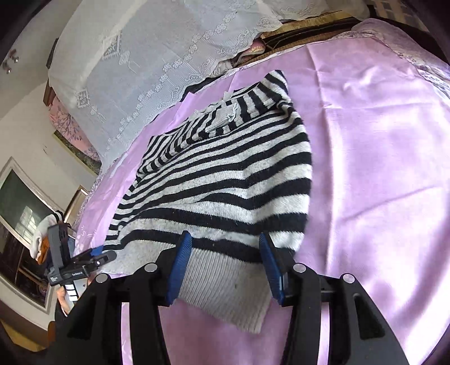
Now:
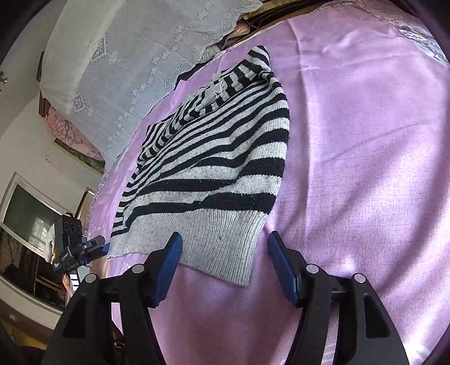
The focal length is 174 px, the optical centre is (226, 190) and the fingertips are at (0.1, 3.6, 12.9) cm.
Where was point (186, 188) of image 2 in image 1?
[194, 222]
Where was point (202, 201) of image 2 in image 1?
[213, 242]
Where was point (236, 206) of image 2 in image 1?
[254, 257]
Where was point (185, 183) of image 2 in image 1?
[193, 217]
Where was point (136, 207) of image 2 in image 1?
[135, 229]
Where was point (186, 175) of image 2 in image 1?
[195, 209]
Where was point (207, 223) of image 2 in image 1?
[220, 268]
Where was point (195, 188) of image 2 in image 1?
[205, 224]
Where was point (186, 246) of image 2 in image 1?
[194, 286]
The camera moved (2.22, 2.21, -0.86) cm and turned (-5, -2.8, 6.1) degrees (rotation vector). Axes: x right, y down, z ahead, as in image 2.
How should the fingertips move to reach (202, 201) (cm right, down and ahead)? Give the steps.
Same point in image 1: (213, 242)
Lens distortion: small
Without the rotation = (213, 242) rotated by (5, 2.8, -6.1) degrees = (226, 226)
Parallax in y = 226 - 201 = 25 px
Pixels from centre = 226 - 190 = 36 px
Depth = (focal length × move down - pixels from centre × move ahead) / parallax = (174 × 2.21 - 36 × (-0.86)) / 25 = (384.54 - (-30.96)) / 25 = 415.5 / 25 = 16.6 cm
Right of the camera = (x - centre x) × depth / focal length = (202 - 226) × 16.6 / 174 = -2.3 cm
Down from the camera = (y - centre y) × depth / focal length = (201 - 190) × 16.6 / 174 = 1.0 cm
Offset = (right, down, depth) - fingertips = (-2.3, 1.0, 16.6) - (0.1, 3.6, 12.9) = (-2.4, -2.6, 3.7) cm
Between the fingers? no
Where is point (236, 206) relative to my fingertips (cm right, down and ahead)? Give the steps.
Same point in image 1: (254, 257)
Lens distortion: small
Without the rotation = (254, 257) rotated by (5, 2.8, -6.1) degrees = (268, 237)
Parallax in x = 268 - 236 = 32 px
Pixels from centre = 268 - 226 = 42 px
Depth = (focal length × move right - pixels from centre × move ahead) / parallax = (174 × 2.22 - 42 × (-0.86)) / 32 = (386.28 - (-36.12)) / 32 = 422.4 / 32 = 13.2 cm
Right of the camera = (x - centre x) × depth / focal length = (236 - 226) × 13.2 / 174 = 0.8 cm
Down from the camera = (y - centre y) × depth / focal length = (206 - 190) × 13.2 / 174 = 1.2 cm
Offset = (right, down, depth) - fingertips = (0.8, 1.2, 13.2) - (0.1, 3.6, 12.9) = (0.7, -2.4, 0.3) cm
Between the fingers? no
